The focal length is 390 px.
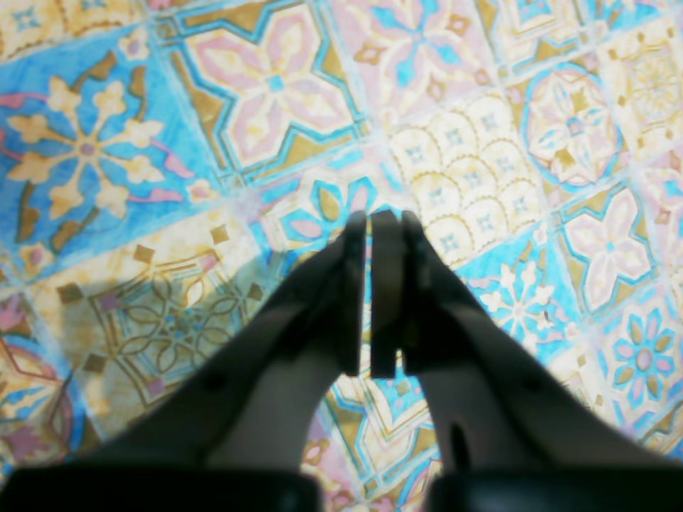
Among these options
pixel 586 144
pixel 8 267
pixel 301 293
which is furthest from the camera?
pixel 586 144

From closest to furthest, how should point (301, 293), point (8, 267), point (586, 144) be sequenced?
point (301, 293)
point (8, 267)
point (586, 144)

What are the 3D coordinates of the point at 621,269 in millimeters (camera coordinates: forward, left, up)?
(253, -198, -9)

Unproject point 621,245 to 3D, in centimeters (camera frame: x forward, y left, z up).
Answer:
(25.4, -19.9, 0.7)

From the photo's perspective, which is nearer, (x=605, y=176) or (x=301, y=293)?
(x=301, y=293)

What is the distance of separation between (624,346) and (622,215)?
9.3 centimetres

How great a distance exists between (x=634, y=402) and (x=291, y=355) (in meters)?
0.297

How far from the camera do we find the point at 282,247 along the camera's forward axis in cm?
20.2

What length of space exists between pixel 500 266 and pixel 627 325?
4.57 inches

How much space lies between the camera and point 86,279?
0.605 ft

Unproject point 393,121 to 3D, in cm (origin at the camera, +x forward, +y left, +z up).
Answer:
(21.6, -3.0, 7.5)

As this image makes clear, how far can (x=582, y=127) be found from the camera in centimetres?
24.7

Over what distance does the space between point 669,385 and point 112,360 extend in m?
0.363

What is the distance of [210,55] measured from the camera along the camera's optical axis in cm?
19.5

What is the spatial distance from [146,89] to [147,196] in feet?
0.163

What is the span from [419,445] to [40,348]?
191mm

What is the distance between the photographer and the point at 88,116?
0.606 feet

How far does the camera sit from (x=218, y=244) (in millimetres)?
195

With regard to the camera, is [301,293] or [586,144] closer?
[301,293]

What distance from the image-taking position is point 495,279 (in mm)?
231

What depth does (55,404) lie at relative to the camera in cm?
18.2

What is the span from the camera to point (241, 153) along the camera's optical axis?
198 millimetres
